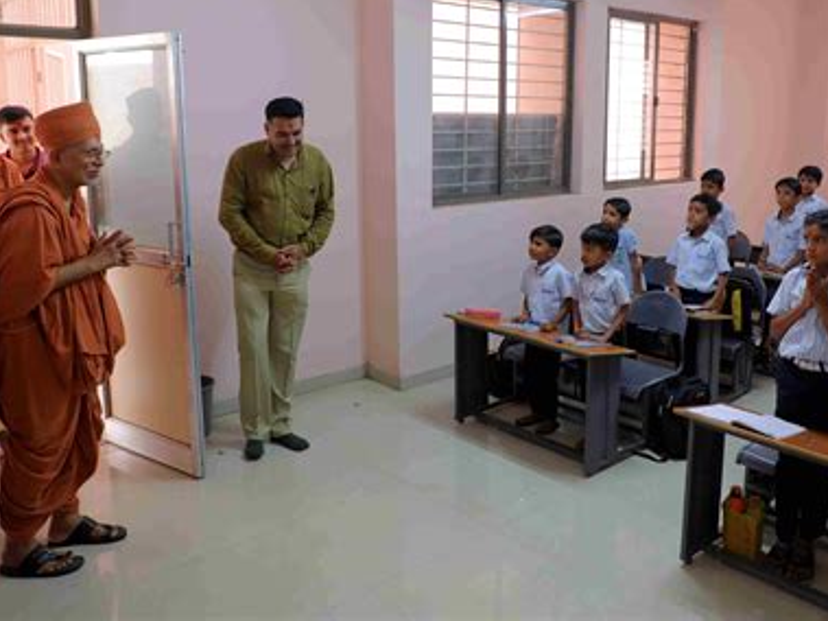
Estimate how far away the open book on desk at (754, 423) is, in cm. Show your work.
Opposite edges: (696, 406), (798, 435)
True span ≈ 35.3 cm
Span in pixels = √((798 − 696)² + (435 − 406)²) = 106 px
Focal length ≈ 770 px
Depth = focal length × true span ÷ span in pixels = 770 × 35.3 ÷ 106 = 256.4 cm
